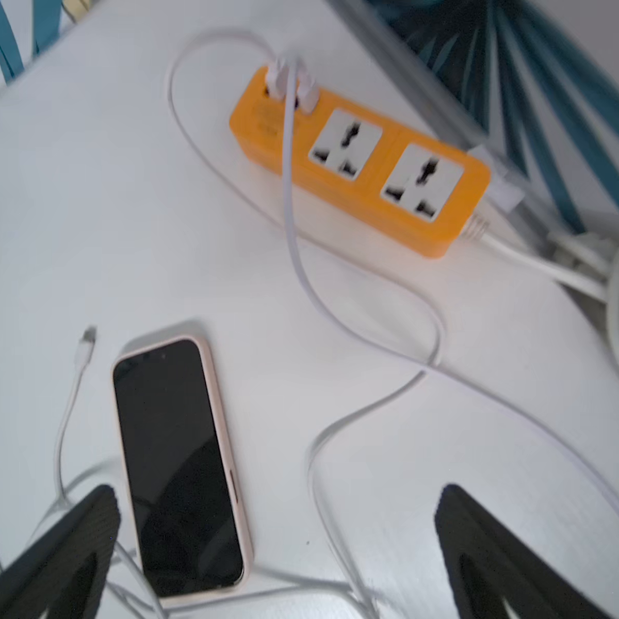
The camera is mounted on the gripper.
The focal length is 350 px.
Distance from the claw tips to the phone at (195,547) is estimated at 6.7 in.
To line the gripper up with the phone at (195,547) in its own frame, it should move 2.1 in to the left and 5.7 in down.
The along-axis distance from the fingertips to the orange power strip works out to 5.9 in.
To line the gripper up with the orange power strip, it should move 2.8 in to the right and 2.3 in up.
